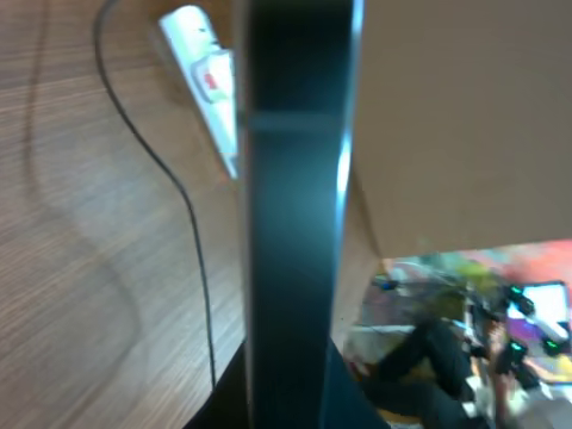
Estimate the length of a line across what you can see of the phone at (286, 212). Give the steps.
True size ≈ 1.2 cm
Endpoints: (248, 210), (342, 217)
Apparent size = √((342 - 248)² + (217 - 210)²) = 94 px
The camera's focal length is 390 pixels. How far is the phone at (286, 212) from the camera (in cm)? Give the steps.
Depth = focal length · true size / apparent size = 390 · 1.2 / 94 = 5.0 cm
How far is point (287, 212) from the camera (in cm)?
4.9
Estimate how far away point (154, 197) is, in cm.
39.1
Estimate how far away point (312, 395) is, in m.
0.06
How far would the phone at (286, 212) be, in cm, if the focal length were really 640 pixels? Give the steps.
Depth = focal length · true size / apparent size = 640 · 1.2 / 94 = 8.2 cm
